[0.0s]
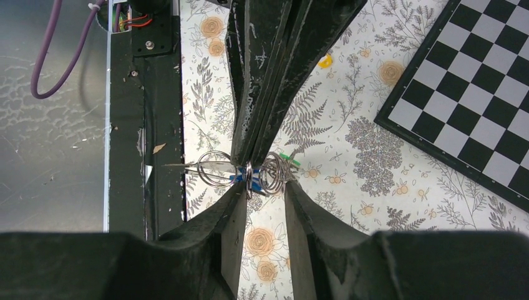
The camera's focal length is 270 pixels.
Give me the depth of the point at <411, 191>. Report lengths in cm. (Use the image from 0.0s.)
Close to 38.8 centimeters.
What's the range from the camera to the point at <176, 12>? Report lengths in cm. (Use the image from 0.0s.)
Roughly 46.6 centimeters from the viewpoint.
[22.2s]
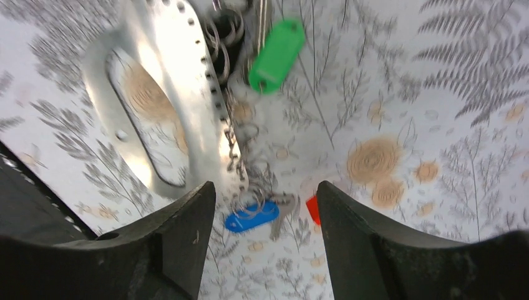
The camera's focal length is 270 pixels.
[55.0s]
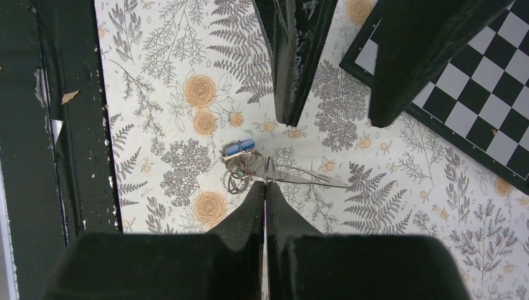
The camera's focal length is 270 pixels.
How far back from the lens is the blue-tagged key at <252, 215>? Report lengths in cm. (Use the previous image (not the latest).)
It's 23.2 centimeters away.
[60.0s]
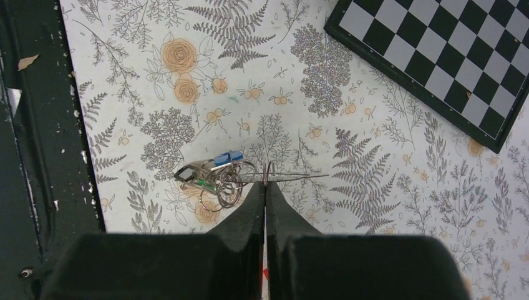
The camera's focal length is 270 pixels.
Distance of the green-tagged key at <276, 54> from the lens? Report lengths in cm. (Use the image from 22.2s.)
Close to 16.7 centimeters.
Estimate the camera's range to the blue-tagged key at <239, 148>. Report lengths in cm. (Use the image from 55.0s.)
Its depth is about 34.3 centimeters.
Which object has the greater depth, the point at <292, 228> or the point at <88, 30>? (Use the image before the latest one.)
The point at <88, 30> is the more distant one.
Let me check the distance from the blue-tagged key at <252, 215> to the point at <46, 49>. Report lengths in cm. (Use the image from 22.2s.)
About 18.0 centimeters apart.
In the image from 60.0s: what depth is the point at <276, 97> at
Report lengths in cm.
Somewhere near 34.0 centimeters.
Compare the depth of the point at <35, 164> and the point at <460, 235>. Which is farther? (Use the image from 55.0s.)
The point at <460, 235> is farther.
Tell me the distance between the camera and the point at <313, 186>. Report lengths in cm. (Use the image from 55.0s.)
The camera is 35.5 centimeters from the point at <313, 186>.
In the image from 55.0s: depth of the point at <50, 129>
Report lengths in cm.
Maybe 31.9 centimeters.
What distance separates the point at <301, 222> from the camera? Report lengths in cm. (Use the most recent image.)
Approximately 8.9 centimeters.
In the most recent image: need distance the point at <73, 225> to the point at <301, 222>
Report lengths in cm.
Straight line: 31.4 centimeters.
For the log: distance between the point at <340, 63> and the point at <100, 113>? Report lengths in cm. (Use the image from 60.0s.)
Looks like 29.8 centimeters.
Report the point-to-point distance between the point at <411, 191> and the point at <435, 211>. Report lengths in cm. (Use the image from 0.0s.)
approx 4.3 centimeters
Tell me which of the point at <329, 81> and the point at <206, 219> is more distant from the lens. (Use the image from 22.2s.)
Farther: the point at <329, 81>
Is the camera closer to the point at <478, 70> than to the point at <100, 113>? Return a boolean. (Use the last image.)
False
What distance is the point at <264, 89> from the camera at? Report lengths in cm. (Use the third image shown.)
Looks like 34.7 centimeters.
